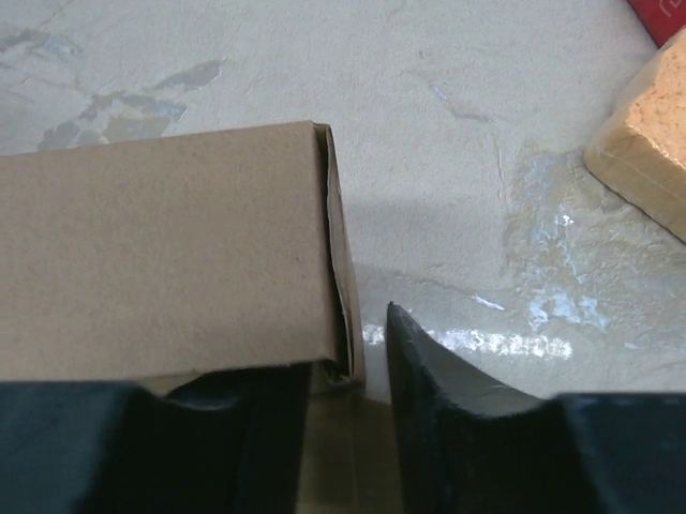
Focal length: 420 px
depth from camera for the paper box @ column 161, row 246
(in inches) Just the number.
2.9
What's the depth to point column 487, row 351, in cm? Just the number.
15.7
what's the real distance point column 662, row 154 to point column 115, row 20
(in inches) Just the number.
10.1
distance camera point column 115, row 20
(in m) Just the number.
0.216
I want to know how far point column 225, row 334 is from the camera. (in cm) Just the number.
6.7
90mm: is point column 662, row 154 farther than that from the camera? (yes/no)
Yes.
